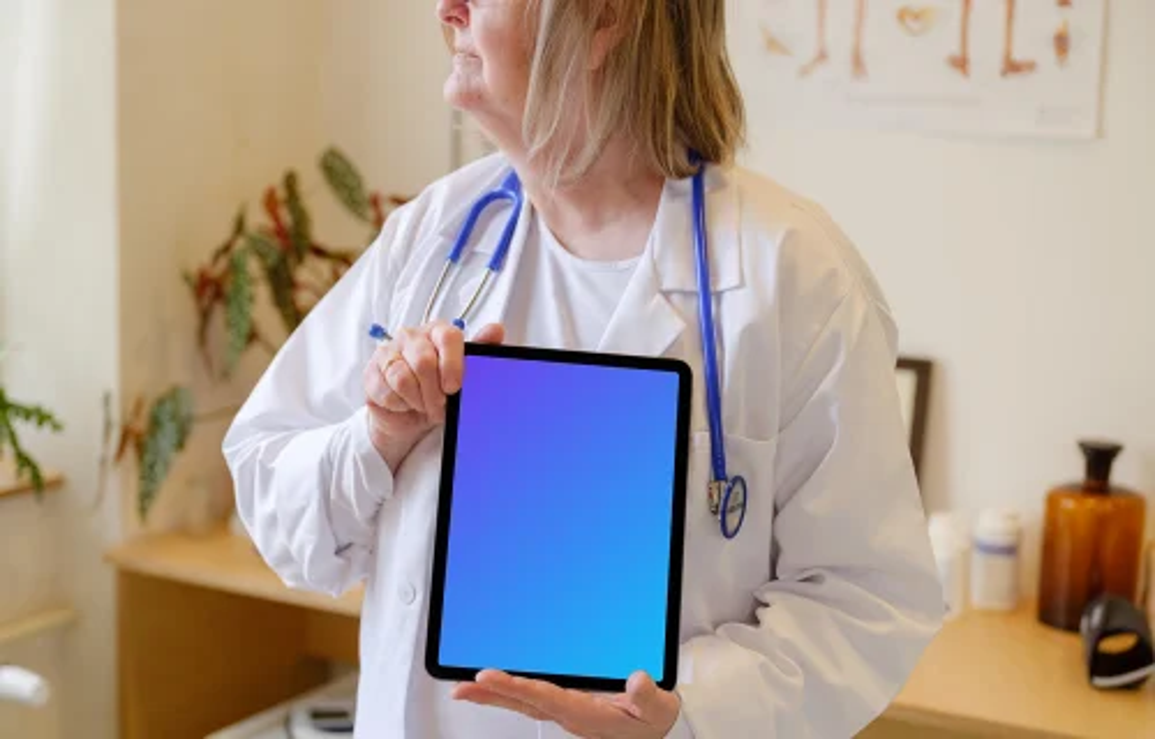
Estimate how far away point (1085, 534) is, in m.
1.799
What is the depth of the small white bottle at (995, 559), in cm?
189.0
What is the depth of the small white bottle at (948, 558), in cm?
187.5
